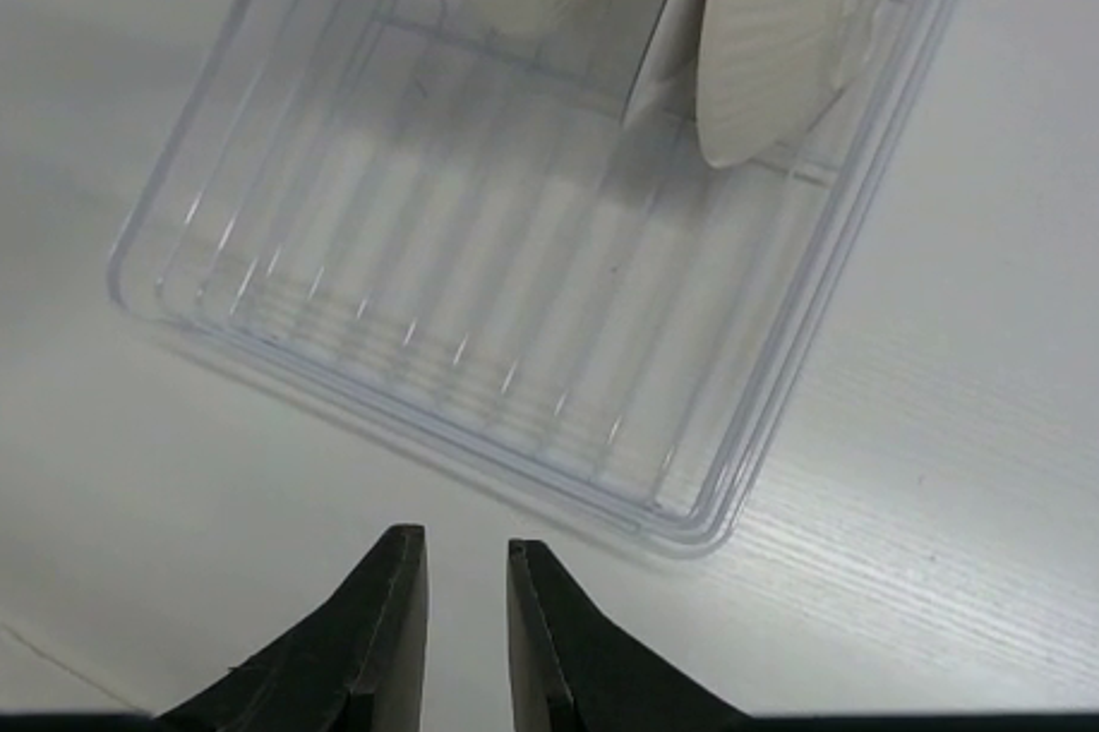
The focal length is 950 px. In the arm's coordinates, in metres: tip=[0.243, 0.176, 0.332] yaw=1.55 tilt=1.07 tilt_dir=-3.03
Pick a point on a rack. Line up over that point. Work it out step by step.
Rack: at (711, 522)
Spot straight below the gripper: (618, 590)
Gap right in the image: about 0.047 m
Gap up in the image: about 0.034 m
Image right, in the arm's axes = (cos(yaw), sin(yaw)) = (cos(1.55), sin(1.55)) = (0.021, 1.000)
Image up, in the arm's axes = (-sin(yaw), cos(yaw)) = (-1.000, 0.021)
Move = gap right * image right + gap up * image up = 0.047 * (0.021, 1.000) + 0.034 * (-1.000, 0.021) = (-0.033, 0.048) m
Goal = tip + move = (0.243, 0.176) + (-0.033, 0.048) = (0.210, 0.224) m
Length of the move = sqrt((-0.033)^2 + 0.048^2) = 0.058 m
Lined up before the move (within 0.02 m)? 0.058 >= 0.02, so no
